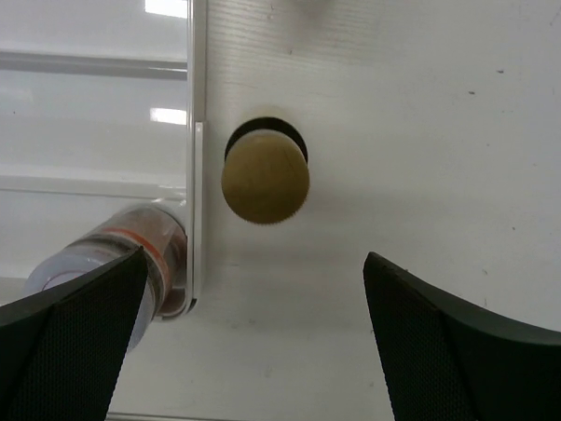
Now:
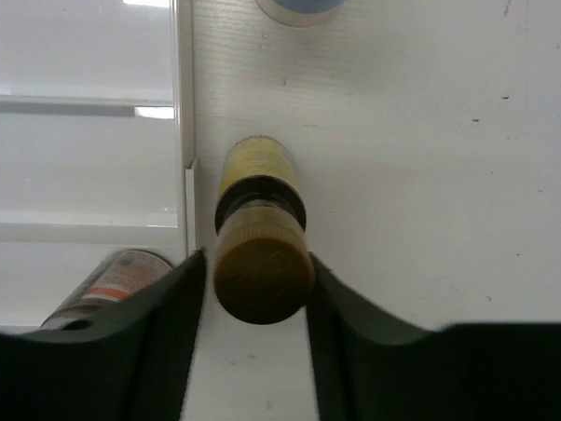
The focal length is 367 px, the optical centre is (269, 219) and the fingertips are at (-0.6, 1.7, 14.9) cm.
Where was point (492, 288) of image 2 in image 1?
[488, 261]
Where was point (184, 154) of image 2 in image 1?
[195, 111]
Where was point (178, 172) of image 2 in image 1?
[188, 129]
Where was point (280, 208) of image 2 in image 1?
[283, 134]
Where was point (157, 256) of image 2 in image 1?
[164, 212]
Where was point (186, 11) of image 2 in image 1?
out of view
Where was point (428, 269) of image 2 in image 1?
[425, 238]
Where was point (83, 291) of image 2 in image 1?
[96, 231]
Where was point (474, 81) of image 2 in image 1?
[470, 55]
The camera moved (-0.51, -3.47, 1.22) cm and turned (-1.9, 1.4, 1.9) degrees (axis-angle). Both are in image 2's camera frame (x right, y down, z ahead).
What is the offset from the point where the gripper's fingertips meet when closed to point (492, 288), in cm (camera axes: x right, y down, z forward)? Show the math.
Match in image 1: (488, 261)
Lens distortion: small
Without the rotation = (488, 261) rotated by (1.9, -1.4, -1.9) degrees = (476, 241)
Parallax in y = 241 - 288 = -47 px
Pixels from centre = 241 - 219 = 22 px
Depth = (focal length * move down - pixels from centre * move ahead) / parallax = (367 * (-3.47) - 22 * 1.22) / (-47) = (-1273.49 - 26.84) / (-47) = -1300.33 / (-47) = 27.7 cm
Right of the camera ~ 17.1 cm
Down from the camera ~ 5.2 cm
From the fingertips = (right, down, depth) - fingertips = (17.1, 5.2, 27.7) - (-0.6, 1.7, 14.9) = (17.7, 3.5, 12.8) cm
Between the fingers? no
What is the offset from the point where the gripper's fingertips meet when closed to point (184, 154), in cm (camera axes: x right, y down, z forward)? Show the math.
Match in image 1: (195, 111)
Lens distortion: small
Without the rotation = (195, 111) rotated by (1.9, -1.4, -1.9) degrees = (181, 100)
Parallax in y = 100 - 154 = -54 px
Pixels from centre = 100 - 219 = -119 px
Depth = (focal length * move down - pixels from centre * move ahead) / parallax = (367 * (-3.47) - (-119) * 1.22) / (-54) = (-1273.49 - (-145.18)) / (-54) = -1128.31 / (-54) = 20.9 cm
Right of the camera = (x - centre x) * depth / focal length = (184 - 269) * 20.9 / 367 = -4.8 cm
Down from the camera = (y - centre y) * depth / focal length = (154 - 219) * 20.9 / 367 = -3.7 cm
From the fingertips = (right, down, depth) - fingertips = (-4.8, -3.7, 20.9) - (-0.6, 1.7, 14.9) = (-4.2, -5.4, 6.0) cm
Between the fingers? no
